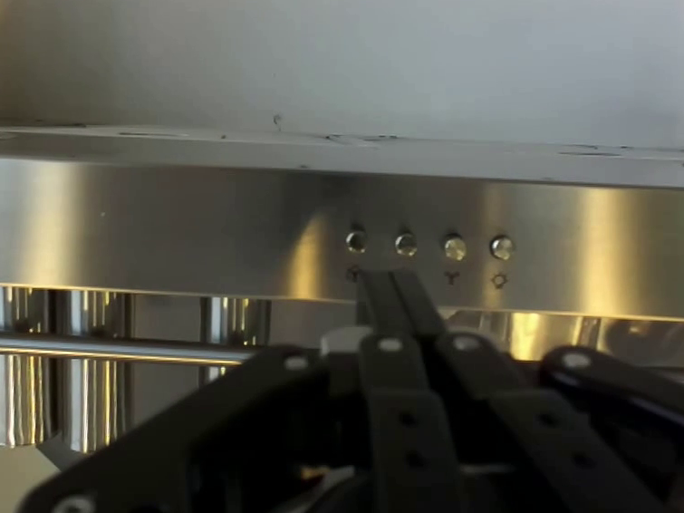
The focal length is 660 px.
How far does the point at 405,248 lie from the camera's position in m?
0.24

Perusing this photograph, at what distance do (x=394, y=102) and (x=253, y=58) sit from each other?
15.3 centimetres

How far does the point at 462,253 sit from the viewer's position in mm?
241

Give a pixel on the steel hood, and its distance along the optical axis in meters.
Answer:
(185, 225), 0.232 meters

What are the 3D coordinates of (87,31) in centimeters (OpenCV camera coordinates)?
(-26.2, -23.3, 65.4)

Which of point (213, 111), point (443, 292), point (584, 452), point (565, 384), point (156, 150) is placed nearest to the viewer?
point (584, 452)

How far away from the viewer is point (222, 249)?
236mm

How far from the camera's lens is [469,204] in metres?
0.24

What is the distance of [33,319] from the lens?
10.37 inches

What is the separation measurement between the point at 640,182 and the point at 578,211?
2.7 centimetres

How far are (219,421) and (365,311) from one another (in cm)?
5.9

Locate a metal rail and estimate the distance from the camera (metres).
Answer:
(22,340), 0.256 metres

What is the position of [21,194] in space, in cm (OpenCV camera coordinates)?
(-11.4, -2.2, 22.4)

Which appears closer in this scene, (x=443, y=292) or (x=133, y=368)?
(x=443, y=292)

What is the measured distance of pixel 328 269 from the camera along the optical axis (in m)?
0.24

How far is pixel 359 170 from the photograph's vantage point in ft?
0.77

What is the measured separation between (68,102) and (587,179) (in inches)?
22.48

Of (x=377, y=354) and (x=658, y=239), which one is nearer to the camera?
(x=377, y=354)

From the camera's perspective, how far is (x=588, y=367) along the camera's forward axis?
12.4 cm
